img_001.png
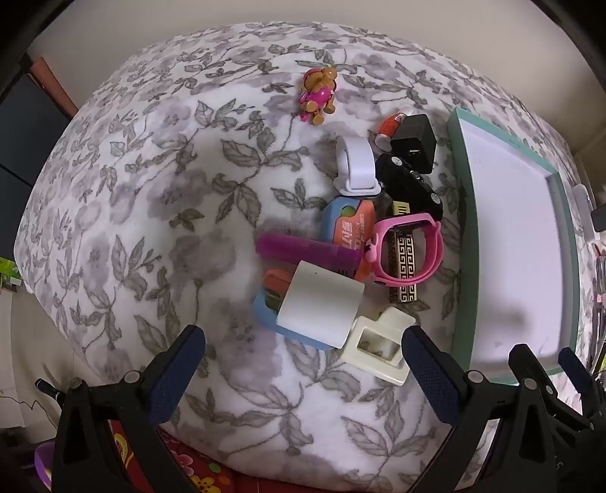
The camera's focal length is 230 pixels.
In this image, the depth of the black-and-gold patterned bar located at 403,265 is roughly 160 mm.
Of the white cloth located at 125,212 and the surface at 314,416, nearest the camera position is the surface at 314,416.
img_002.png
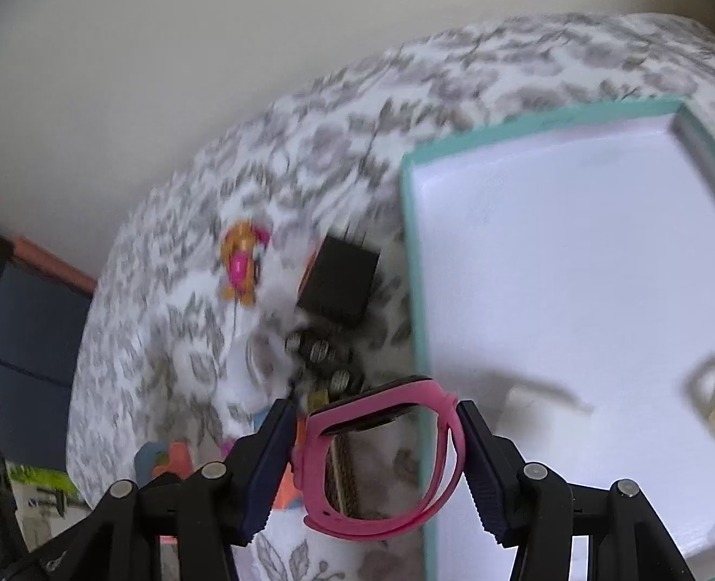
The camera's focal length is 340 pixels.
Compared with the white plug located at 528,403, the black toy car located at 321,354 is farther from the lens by 66 mm.
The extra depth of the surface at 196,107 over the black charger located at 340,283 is 282 mm.
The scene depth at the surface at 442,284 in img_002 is 198 mm.
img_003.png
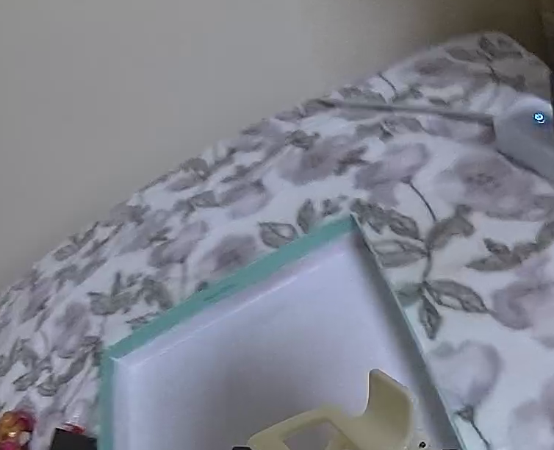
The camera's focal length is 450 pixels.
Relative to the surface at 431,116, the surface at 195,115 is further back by 146 mm.
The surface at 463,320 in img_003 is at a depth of 247 mm.
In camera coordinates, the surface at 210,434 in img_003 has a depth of 276 mm.
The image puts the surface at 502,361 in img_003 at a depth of 218 mm.
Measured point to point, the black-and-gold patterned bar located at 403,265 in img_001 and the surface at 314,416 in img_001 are 136 mm apart.
